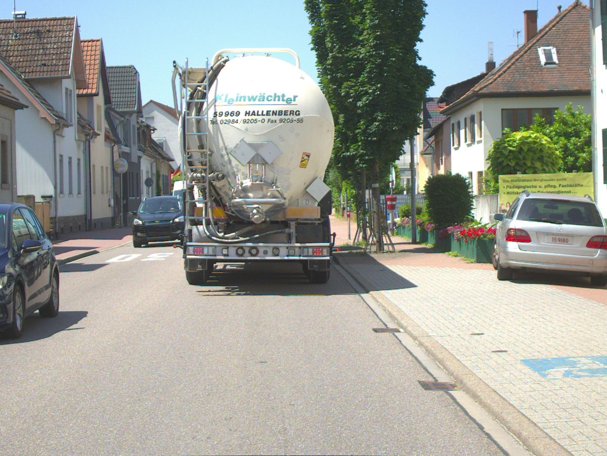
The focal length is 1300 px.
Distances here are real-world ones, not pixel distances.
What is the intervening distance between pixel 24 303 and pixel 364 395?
220 inches

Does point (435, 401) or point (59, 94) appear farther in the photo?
point (59, 94)

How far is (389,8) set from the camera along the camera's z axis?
2986cm

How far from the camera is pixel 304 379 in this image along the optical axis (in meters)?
11.3

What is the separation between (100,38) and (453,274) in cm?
4277

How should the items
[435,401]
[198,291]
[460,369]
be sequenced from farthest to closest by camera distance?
[198,291] → [460,369] → [435,401]

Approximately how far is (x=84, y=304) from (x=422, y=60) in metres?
14.1

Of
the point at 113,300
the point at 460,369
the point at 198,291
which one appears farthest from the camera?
the point at 198,291

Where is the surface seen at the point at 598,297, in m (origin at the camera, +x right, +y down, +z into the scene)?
(4.12, 0.96, 18.19)

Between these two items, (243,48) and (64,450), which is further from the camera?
(243,48)

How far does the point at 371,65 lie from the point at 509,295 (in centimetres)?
1303

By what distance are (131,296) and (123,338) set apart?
628 centimetres

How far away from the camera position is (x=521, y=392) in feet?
33.0

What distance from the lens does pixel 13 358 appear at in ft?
42.1

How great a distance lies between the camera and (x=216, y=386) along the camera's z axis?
1072 centimetres

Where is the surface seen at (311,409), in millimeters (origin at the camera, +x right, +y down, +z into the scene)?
(57, 1329, 9598)

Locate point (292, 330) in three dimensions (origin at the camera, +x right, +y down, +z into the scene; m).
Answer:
(-0.13, 1.19, 15.12)

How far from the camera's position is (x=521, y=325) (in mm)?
14976

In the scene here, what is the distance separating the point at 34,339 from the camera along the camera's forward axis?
1490cm

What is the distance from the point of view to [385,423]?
917cm

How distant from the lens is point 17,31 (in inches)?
2138

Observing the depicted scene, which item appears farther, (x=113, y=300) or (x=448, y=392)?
(x=113, y=300)

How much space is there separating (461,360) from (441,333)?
7.42 feet
